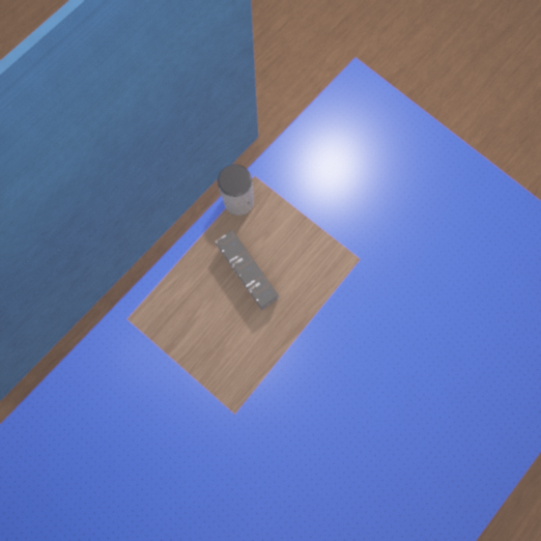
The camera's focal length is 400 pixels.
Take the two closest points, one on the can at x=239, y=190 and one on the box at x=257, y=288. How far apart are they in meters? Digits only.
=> 0.050
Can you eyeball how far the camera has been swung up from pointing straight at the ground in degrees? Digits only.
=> 10
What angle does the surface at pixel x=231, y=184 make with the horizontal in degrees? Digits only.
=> 0
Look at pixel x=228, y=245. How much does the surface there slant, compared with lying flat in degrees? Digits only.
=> 0
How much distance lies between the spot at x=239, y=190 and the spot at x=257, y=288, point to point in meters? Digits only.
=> 0.189
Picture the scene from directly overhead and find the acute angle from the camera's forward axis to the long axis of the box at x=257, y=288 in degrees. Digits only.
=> 36
